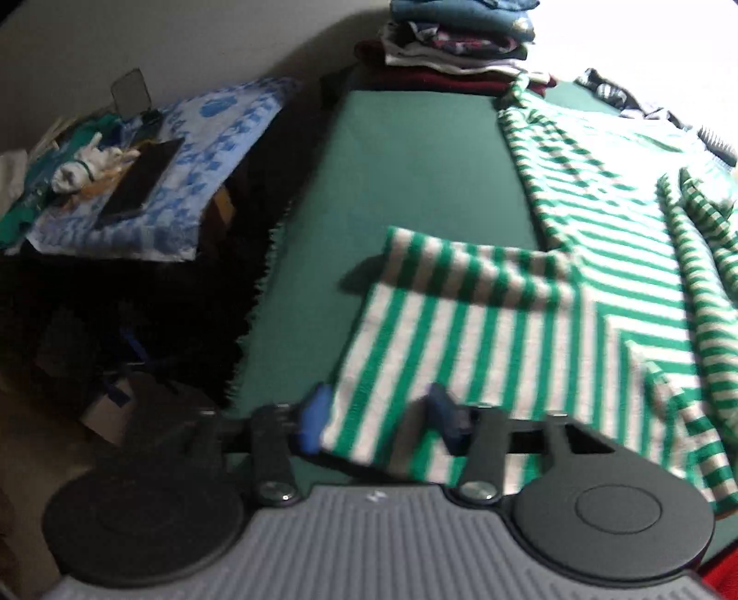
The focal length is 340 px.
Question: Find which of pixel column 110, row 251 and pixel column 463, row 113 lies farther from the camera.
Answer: pixel column 463, row 113

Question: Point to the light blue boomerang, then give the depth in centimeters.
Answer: Not found.

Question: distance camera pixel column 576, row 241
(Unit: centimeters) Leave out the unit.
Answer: 23.4

